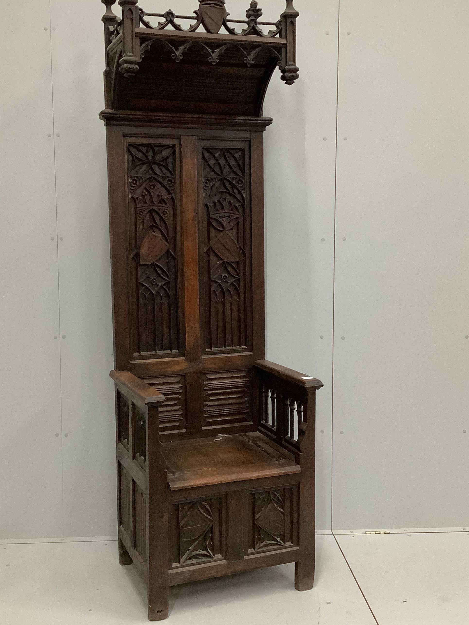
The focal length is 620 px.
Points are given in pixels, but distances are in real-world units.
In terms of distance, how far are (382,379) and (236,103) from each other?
154 centimetres

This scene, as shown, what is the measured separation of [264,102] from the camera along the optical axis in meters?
3.01

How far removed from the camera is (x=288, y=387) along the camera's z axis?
2751 mm

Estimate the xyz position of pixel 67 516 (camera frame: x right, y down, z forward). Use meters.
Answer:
(-0.82, 1.01, 3.08)

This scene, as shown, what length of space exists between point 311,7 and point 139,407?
6.76 ft

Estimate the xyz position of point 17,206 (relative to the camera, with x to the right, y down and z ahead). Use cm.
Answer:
(-103, -51, 293)

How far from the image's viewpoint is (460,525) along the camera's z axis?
10.7ft

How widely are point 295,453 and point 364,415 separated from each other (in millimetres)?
684

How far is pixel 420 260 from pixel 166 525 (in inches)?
70.4

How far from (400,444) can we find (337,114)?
1.70 meters

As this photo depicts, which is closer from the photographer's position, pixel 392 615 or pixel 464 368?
pixel 392 615

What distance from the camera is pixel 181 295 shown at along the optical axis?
2.84 metres

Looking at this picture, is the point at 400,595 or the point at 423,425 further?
the point at 423,425

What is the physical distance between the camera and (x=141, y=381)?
256 cm

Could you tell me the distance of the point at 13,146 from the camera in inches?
115

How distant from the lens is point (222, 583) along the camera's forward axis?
270cm

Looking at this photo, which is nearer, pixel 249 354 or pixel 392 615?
pixel 392 615

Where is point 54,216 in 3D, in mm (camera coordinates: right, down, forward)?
(-862, -461, 2962)

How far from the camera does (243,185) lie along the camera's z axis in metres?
2.90

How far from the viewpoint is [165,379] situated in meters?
2.85

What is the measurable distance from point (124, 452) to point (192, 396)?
39cm
